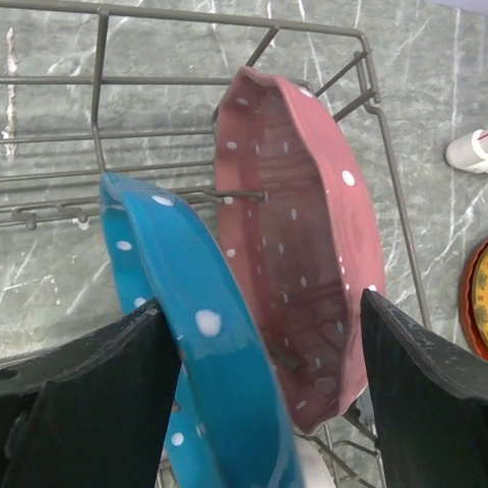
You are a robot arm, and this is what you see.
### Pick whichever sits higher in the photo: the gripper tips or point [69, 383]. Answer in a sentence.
In the photo, the gripper tips appear higher than point [69, 383].

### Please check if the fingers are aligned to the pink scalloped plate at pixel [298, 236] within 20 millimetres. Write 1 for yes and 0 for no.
0

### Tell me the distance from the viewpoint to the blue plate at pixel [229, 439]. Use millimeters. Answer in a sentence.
The blue plate at pixel [229, 439] appears at a camera distance of 109 millimetres.

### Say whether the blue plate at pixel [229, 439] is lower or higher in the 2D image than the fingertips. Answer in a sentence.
The blue plate at pixel [229, 439] is lower in the 2D image.

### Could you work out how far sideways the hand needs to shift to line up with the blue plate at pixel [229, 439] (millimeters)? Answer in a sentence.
The side offset from the fingertips to the blue plate at pixel [229, 439] works out to 9 millimetres to the left.

